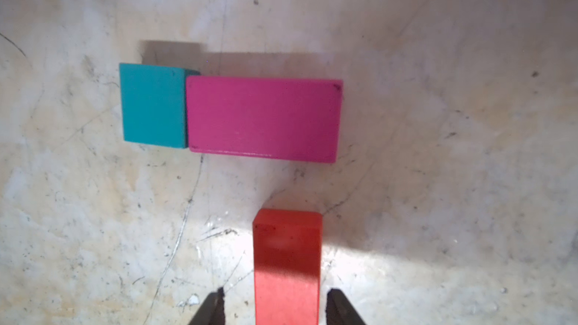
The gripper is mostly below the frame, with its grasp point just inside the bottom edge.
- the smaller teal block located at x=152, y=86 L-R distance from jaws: Left 5.0 cm.
